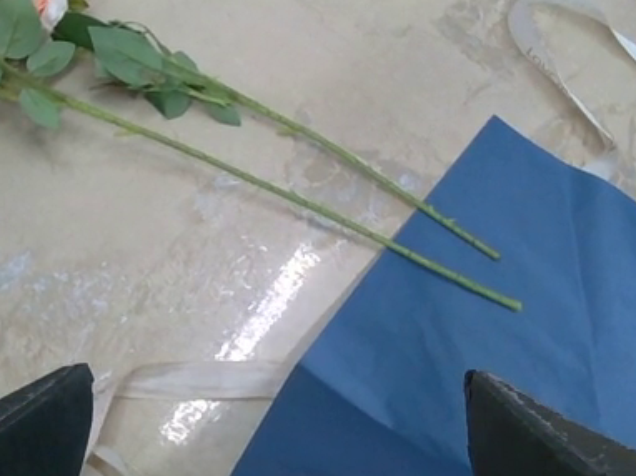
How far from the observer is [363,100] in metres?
0.518

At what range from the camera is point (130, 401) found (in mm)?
396

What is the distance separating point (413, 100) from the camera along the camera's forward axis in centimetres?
52.6

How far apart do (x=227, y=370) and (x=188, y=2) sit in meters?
0.299

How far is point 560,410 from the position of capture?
1.435 ft

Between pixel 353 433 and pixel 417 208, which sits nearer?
pixel 353 433

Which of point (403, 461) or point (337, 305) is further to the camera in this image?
point (337, 305)

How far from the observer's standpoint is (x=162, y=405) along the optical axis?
398 mm

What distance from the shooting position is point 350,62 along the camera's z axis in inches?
20.90

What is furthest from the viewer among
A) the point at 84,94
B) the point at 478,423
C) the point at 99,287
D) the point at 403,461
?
the point at 84,94

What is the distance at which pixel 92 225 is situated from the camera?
0.438 meters

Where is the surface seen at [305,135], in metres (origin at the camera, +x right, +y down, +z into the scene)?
(-0.010, -0.077, 0.495)

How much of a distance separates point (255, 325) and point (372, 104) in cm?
20.3

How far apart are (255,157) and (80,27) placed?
0.491 ft

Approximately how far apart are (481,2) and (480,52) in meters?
0.056

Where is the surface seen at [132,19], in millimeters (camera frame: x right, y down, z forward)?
(-144, -169, 512)

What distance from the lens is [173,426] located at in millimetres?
394

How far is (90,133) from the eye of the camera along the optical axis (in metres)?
0.466

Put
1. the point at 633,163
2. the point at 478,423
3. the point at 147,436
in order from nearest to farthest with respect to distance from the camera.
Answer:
1. the point at 478,423
2. the point at 147,436
3. the point at 633,163

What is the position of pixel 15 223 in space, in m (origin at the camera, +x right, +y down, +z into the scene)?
(-0.201, -0.009, 0.430)

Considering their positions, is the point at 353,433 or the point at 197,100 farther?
the point at 197,100

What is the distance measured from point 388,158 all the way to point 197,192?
14.7 centimetres

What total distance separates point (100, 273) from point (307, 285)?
13.8 cm
